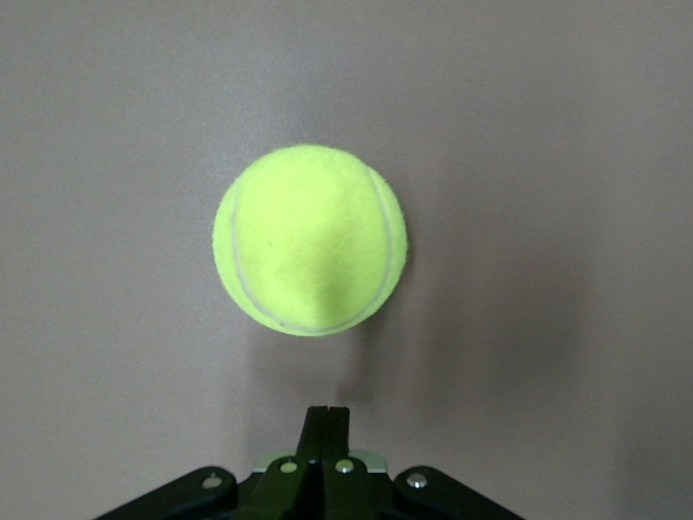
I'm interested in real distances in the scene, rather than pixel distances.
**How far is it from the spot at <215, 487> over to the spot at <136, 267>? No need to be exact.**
Around 4 inches, point to point.

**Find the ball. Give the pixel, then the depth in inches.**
<309, 239>, 5 inches

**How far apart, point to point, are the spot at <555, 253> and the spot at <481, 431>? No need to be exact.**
approx 3 inches

